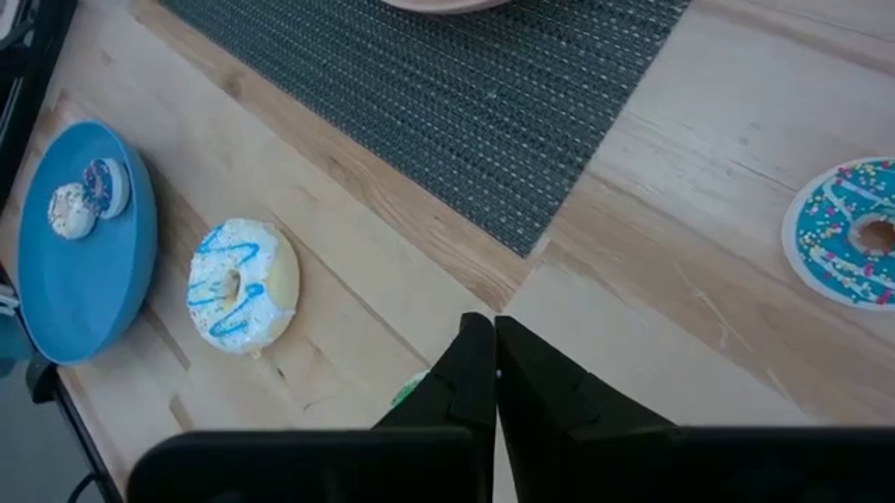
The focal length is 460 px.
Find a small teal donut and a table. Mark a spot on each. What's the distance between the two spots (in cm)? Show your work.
Small teal donut: pixel (853, 229), depth ≈ 14.6 cm
Table: pixel (560, 333), depth ≈ 20.4 cm
Difference across the image ≈ 9.2 cm
Depth difference = 20.4 − 14.6 = 5.8 cm
Straight-line distance = √(difference across the image² + depth difference²) = √(9.2² + 5.8²) = 10.9 cm
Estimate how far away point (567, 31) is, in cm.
21.1
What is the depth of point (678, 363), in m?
0.180
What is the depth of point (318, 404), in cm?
26.9
